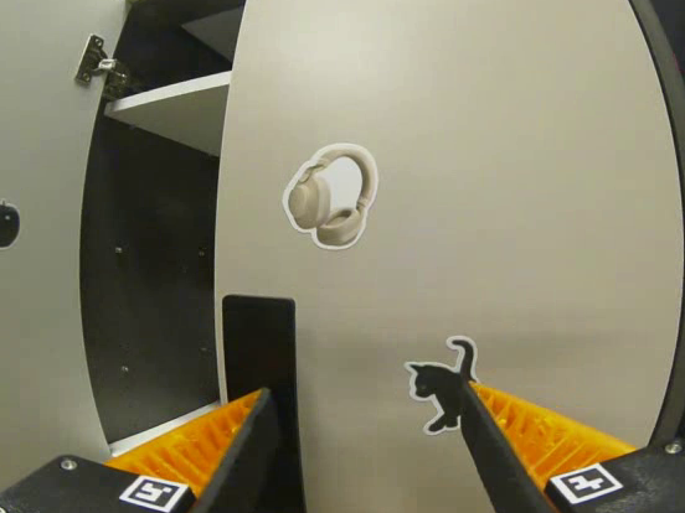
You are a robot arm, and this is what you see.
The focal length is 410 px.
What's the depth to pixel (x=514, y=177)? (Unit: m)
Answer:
0.159
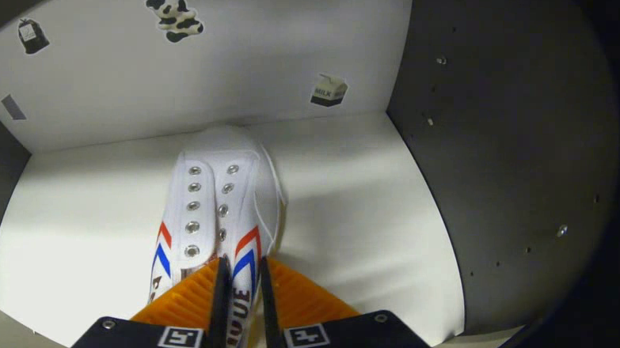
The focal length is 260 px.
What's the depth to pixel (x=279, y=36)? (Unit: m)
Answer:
0.193
